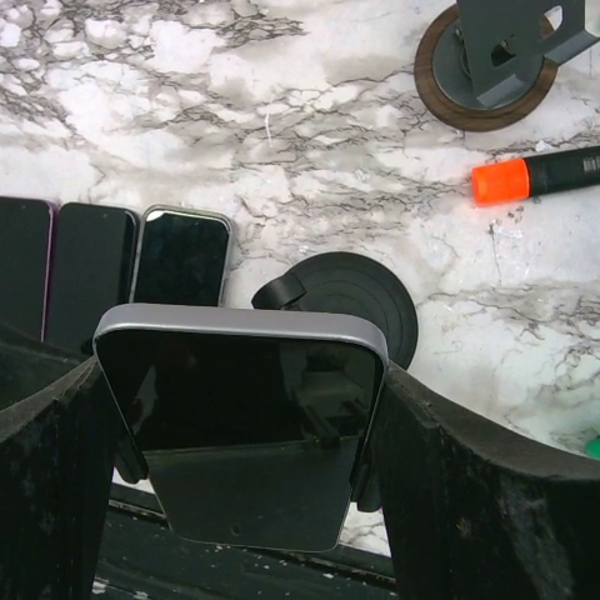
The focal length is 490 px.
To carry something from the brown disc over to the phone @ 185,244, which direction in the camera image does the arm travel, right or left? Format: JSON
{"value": "left"}
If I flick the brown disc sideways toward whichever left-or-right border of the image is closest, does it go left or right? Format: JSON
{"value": "right"}
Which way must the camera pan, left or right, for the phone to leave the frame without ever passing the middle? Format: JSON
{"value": "right"}
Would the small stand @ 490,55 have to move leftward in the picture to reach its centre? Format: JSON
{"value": "yes"}
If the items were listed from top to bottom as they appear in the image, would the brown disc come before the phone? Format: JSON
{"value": "yes"}
